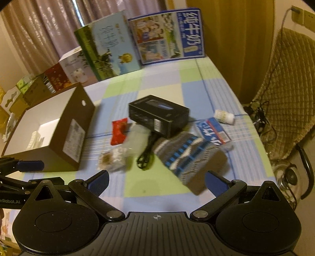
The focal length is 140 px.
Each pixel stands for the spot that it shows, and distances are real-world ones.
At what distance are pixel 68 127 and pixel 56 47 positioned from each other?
5.014 ft

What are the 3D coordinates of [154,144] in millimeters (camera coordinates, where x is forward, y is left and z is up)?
(325, 5, -19)

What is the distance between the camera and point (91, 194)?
0.071 meters

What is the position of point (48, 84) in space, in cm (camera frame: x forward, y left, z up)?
(120.7, 117.2, 55.7)

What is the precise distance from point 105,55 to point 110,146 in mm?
393

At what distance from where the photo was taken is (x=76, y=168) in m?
0.338

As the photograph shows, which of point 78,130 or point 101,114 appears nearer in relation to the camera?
point 78,130

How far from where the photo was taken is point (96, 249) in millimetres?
35

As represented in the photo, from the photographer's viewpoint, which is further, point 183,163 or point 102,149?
point 102,149

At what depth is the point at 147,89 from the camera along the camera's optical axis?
0.484 metres

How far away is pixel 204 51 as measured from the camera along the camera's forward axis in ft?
1.738

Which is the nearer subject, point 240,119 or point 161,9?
point 240,119

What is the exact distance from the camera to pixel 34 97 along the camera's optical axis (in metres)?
0.958

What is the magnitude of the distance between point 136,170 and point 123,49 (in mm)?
469

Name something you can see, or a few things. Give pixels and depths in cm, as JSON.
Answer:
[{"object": "open cardboard box", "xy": [58, 130], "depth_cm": 28.9}, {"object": "blue-and-white tissue pack", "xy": [213, 131], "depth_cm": 29.6}, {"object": "black box", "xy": [159, 116], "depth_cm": 30.3}, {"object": "red snack packet", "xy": [118, 131], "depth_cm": 36.1}, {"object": "small white bottle", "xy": [224, 116], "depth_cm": 32.4}, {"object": "grey patterned sock", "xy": [189, 159], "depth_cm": 26.5}]

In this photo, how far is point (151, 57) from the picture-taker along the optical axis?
573 mm

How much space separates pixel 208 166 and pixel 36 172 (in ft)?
1.714

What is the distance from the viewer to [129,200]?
27.3 cm
